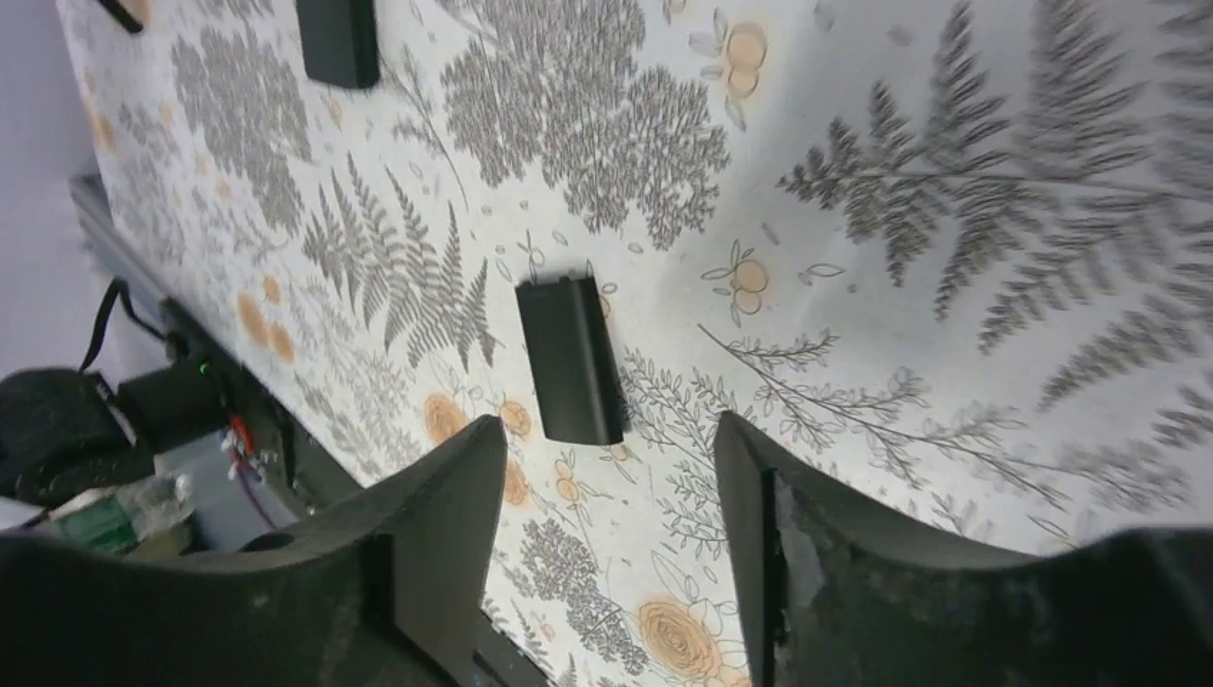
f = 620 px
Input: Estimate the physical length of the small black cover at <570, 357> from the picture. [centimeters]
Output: 6.3
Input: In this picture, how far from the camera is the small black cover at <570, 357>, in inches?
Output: 9.0
